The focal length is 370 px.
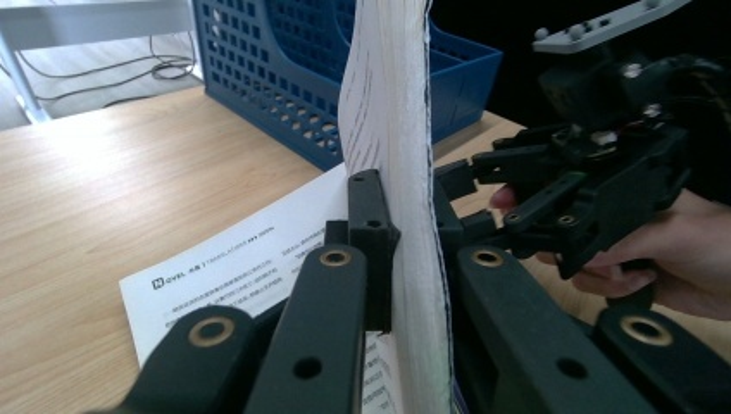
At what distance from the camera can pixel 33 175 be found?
30.7cm

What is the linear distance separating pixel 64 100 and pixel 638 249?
1.97 m

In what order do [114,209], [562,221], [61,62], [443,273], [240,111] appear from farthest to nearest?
[61,62], [240,111], [114,209], [562,221], [443,273]

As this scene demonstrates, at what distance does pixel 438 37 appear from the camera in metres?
0.47

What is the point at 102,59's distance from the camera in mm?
1853

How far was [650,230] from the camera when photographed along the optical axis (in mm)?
181

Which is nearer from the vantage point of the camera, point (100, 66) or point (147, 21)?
point (147, 21)

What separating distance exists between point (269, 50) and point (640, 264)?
326 millimetres

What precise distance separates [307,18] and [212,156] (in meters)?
0.25

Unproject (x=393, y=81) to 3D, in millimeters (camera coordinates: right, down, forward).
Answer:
(6, -26, 78)

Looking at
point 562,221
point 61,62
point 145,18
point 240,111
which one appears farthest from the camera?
point 61,62

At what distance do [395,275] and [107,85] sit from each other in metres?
2.04

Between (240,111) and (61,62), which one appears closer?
(240,111)

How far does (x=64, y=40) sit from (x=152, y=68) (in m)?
0.43

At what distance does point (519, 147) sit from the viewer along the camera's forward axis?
0.765 ft

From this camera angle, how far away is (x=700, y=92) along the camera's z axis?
158 millimetres

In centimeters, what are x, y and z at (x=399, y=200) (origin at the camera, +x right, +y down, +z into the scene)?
(0.8, -0.1, 8.1)

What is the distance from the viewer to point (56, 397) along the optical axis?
0.18 m

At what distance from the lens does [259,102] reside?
1.277ft

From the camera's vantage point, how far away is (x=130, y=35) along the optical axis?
153.3cm

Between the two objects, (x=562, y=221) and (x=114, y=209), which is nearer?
(x=562, y=221)

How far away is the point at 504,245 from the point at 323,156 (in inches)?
8.63

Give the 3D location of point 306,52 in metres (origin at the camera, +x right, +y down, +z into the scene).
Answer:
(-0.079, -0.212, 0.513)
